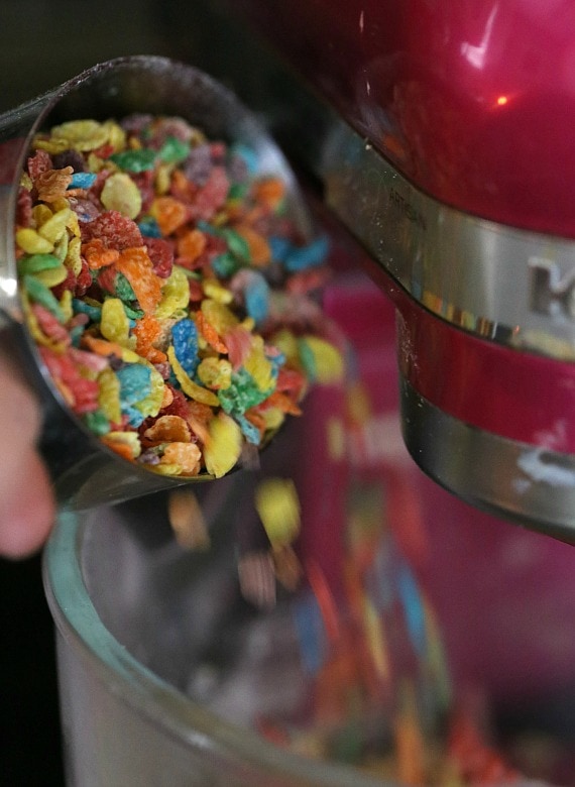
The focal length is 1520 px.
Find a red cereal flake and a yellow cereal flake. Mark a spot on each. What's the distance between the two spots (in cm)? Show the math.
Red cereal flake: pixel (72, 381), depth ≈ 23.5 cm
Yellow cereal flake: pixel (278, 510), depth ≈ 31.5 cm
Difference across the image ≈ 4.1 cm
Depth difference = 31.5 − 23.5 = 8.0 cm
Distance = √(difference across the image² + depth difference²) = √(4.1² + 8.0²) = 9.0 cm
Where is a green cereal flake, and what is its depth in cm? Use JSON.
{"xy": [43, 297], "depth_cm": 23.7}
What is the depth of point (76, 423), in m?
0.23
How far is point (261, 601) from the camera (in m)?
0.33
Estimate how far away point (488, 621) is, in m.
0.36
